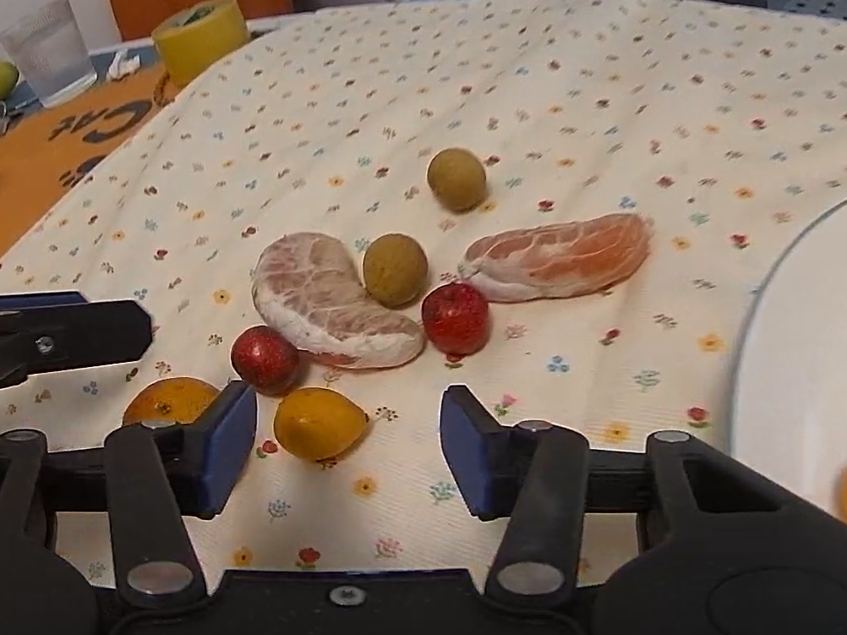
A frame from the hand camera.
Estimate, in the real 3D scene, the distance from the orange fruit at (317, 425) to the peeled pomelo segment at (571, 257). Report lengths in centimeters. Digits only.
10.3

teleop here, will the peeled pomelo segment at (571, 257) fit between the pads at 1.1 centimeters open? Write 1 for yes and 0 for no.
0

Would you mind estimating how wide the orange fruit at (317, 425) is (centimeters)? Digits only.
2.6

